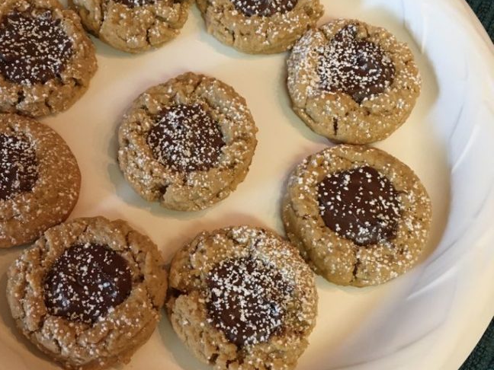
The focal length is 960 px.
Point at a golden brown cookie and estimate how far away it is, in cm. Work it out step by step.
Location: (88, 293)
Edges: (17, 327), (160, 257)
Apparent span = √((160 − 17)² + (327 − 257)²) = 159 px
True span ≈ 6.0 cm
Depth = focal length × true span ÷ apparent span = 960 × 6.0 ÷ 159 = 36.2 cm
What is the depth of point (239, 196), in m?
0.395
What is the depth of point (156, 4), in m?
0.402
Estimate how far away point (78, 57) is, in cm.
39.2
